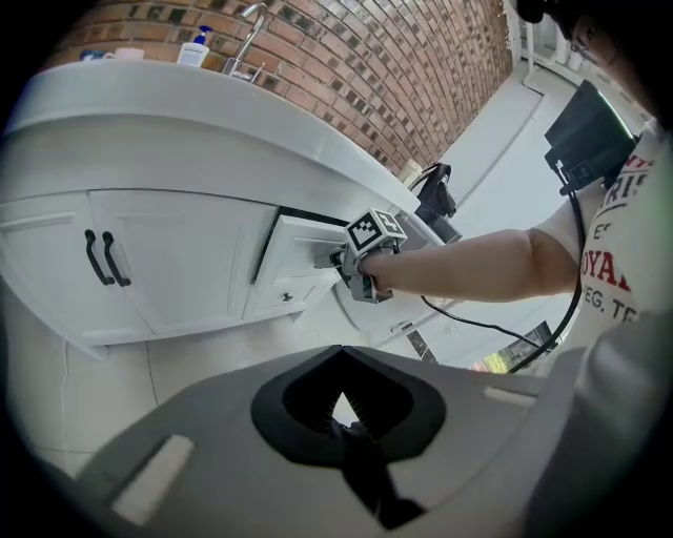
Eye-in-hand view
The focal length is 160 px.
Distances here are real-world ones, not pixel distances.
Q: What's the as-the-crow-flies distance from the spot at (x=319, y=183) to the spot at (x=443, y=359)? Round it.
A: About 1.65 m, straight-line.
Q: Of the spot at (x=255, y=330) and the knob near (x=285, y=297), which one is farther from the camera?
A: The spot at (x=255, y=330).
Q: Which of the spot at (x=454, y=188) or the spot at (x=288, y=242) is the shorter distance from the camera?
A: It looks like the spot at (x=288, y=242) is nearer.
